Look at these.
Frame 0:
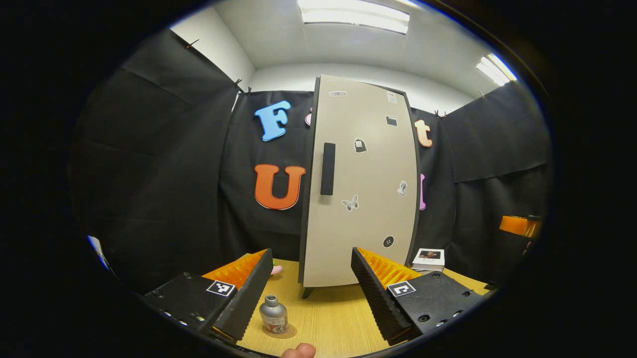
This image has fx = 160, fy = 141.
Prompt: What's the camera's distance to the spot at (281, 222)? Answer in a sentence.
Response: The camera is 33 inches from the spot at (281, 222).

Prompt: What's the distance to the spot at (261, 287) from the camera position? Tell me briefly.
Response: 4 inches from the camera.

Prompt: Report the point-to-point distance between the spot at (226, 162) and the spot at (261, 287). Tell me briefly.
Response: Around 38 inches, point to point.

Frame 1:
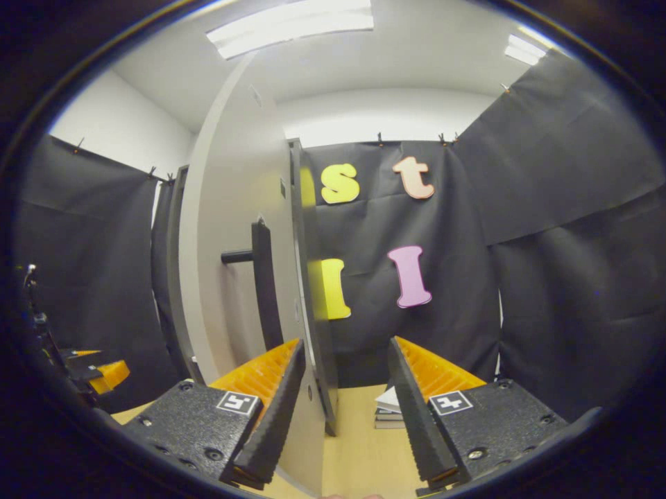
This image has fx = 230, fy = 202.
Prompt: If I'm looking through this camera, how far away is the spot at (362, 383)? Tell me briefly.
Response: Depth: 16 inches.

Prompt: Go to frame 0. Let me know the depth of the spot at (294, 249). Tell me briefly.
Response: Approximately 32 inches.

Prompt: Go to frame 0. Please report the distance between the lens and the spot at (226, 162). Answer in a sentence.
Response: That's 34 inches.

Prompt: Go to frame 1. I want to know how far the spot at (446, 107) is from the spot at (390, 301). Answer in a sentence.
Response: It's about 44 inches.

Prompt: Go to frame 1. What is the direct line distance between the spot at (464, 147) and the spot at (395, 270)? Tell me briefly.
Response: Close to 15 inches.

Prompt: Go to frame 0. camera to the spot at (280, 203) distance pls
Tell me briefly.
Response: About 34 inches from the camera.

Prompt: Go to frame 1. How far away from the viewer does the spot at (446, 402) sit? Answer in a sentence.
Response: That's 2 inches.

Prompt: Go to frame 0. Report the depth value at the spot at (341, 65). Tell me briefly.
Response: Depth: 50 inches.

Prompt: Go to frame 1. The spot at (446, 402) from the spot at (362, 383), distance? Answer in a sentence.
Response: I get 17 inches.

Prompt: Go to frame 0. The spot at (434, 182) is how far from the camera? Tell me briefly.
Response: 35 inches, roughly.

